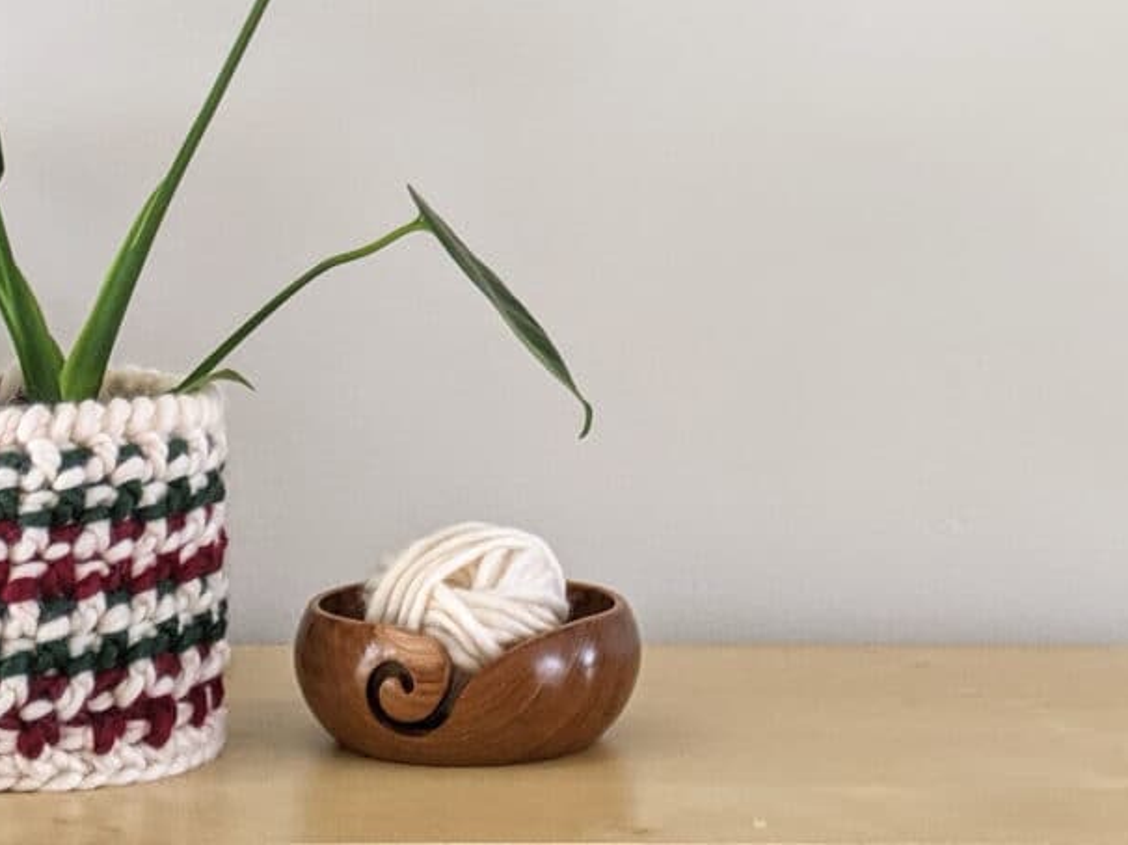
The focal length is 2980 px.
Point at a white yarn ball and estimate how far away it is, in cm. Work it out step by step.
Pixel: (471, 590)
Opposite edges: (365, 594), (566, 587)
Span in the image = √((566 − 365)² + (594 − 587)²) = 201 px
Physical span ≈ 8.9 cm
Depth = focal length × physical span / span in the image = 2980 × 8.9 / 201 = 132.0 cm
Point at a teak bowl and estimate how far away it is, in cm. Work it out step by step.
Pixel: (466, 704)
Opposite edges: (300, 685), (633, 682)
Span in the image = √((633 − 300)² + (685 − 682)²) = 333 px
Physical span ≈ 14.5 cm
Depth = focal length × physical span / span in the image = 2980 × 14.5 / 333 = 129.8 cm
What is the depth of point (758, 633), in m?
1.564
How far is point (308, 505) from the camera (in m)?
1.565
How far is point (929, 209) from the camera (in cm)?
156.0
